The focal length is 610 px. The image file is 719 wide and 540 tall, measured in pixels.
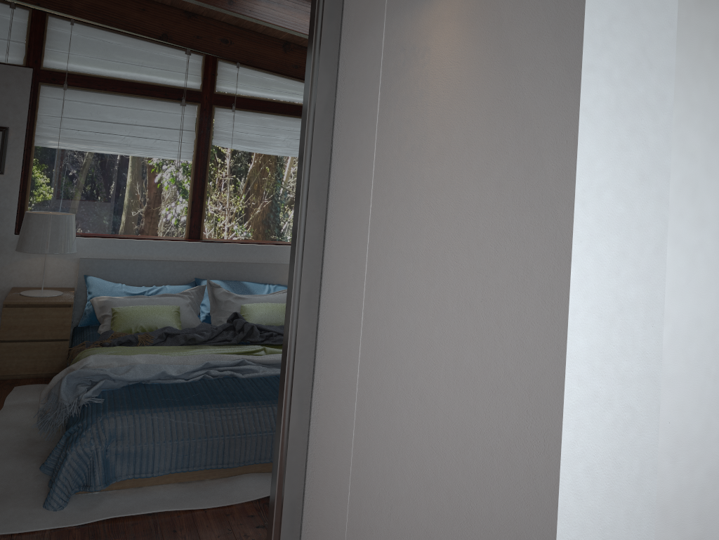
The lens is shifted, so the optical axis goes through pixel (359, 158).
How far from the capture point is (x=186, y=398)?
312cm

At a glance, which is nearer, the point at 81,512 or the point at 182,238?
the point at 81,512

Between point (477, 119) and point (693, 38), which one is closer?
point (477, 119)

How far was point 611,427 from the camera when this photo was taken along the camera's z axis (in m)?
0.73

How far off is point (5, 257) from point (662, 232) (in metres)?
4.97

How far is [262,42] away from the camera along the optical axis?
224 inches

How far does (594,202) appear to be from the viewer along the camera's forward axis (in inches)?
28.6

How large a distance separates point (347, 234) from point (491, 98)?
0.53m

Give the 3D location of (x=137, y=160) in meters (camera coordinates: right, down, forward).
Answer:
(-1.88, 0.02, 5.18)

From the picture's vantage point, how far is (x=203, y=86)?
5.41 m

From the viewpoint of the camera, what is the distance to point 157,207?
17.2 feet

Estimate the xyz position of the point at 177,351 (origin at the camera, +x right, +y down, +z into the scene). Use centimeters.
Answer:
(-110, 116, 369)

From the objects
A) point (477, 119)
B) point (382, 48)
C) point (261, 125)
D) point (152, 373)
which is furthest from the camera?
point (261, 125)

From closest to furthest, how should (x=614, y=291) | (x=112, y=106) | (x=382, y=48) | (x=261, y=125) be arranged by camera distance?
1. (x=614, y=291)
2. (x=382, y=48)
3. (x=112, y=106)
4. (x=261, y=125)

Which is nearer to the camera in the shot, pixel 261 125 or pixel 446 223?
pixel 446 223

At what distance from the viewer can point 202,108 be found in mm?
5406

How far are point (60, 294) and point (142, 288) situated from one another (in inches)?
23.1

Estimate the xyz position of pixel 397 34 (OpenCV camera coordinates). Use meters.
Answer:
(0.07, -0.24, 1.18)

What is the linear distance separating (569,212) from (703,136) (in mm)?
1120

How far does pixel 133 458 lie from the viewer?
107 inches

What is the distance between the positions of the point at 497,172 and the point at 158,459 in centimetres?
257

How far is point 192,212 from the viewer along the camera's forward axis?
17.5ft

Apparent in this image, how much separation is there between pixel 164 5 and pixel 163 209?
5.80 ft
